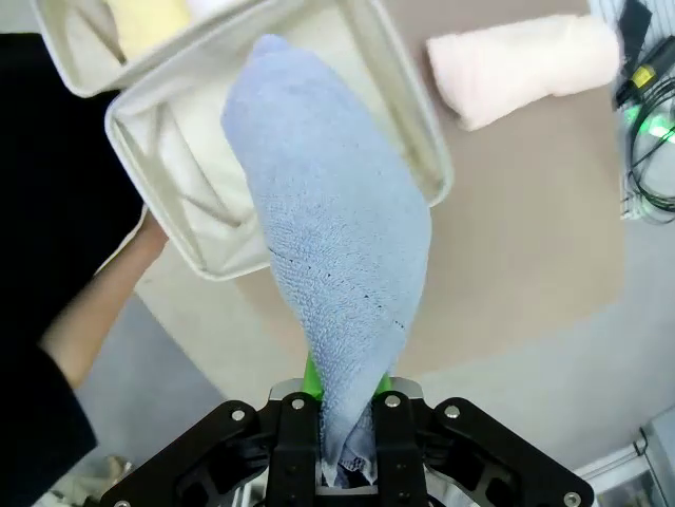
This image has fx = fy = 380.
the periwinkle blue cone towel near (331, 254) camera distance	141 millimeters.
the point at (161, 370) depth from viewpoint	2003 millimeters.
straight-line distance the periwinkle blue cone towel near (331, 254) to the point at (457, 381)	2075 millimeters.
depth of the point at (366, 80)	392 millimeters.
closest between the point at (114, 426) and the point at (457, 381)	The point at (457, 381).
